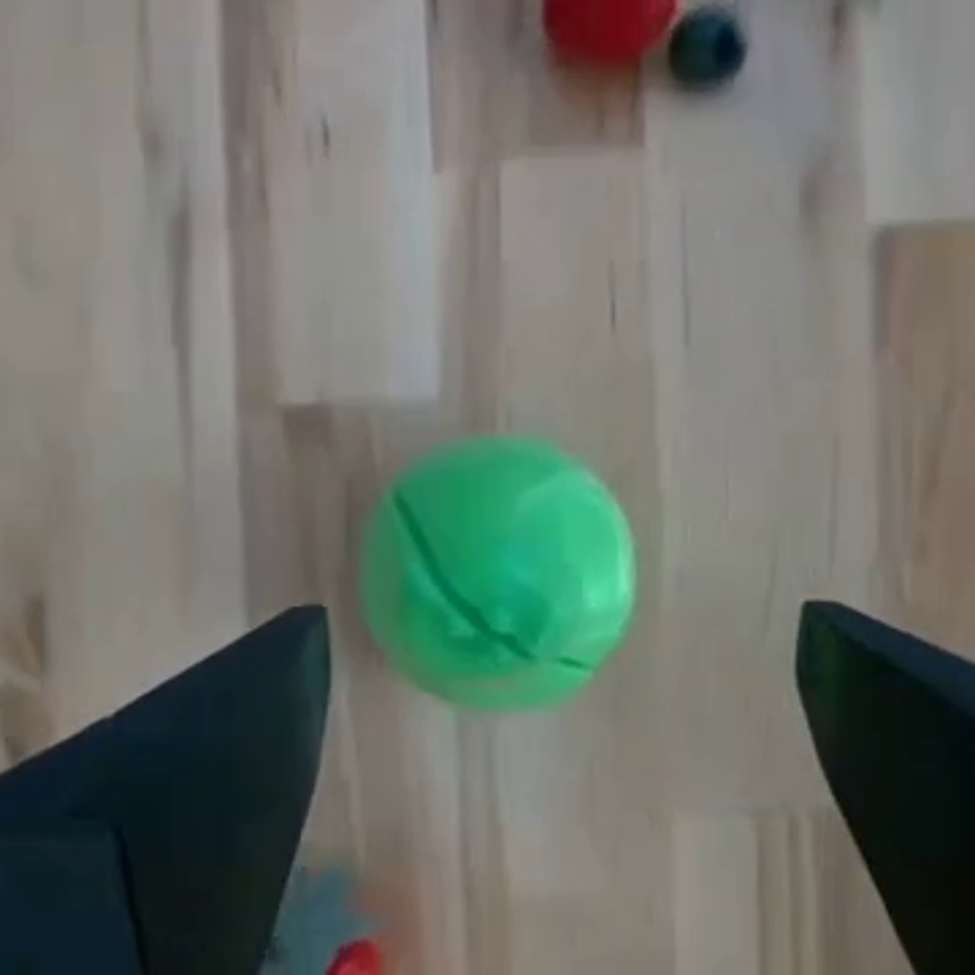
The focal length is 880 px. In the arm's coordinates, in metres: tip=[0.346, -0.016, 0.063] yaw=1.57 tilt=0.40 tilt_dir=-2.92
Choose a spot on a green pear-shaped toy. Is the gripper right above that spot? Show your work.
Green pear-shaped toy: at (499, 575)
Going straight down, the gripper lands at: (573, 618)
Gap right in the picture ≈ -0.010 m
Gap up in the picture ≈ 0.007 m
Picture right, in the arm's axes = (cos(yaw), sin(yaw)) = (cos(1.57), sin(1.57)) = (0.001, 1.000)
Picture up, in the arm's axes = (-sin(yaw), cos(yaw)) = (-1.000, 0.001)
Move = gap right * picture right + gap up * picture up = -0.010 * (0.001, 1.000) + 0.007 * (-1.000, 0.001) = (-0.007, -0.010) m
New position = tip + move = (0.346, -0.016) + (-0.007, -0.010) = (0.339, -0.026) m
Length of the move = sqrt((-0.007)^2 + (-0.010)^2) = 0.012 m
Lined up (within 0.02 m)? 0.012 < 0.02, so yes
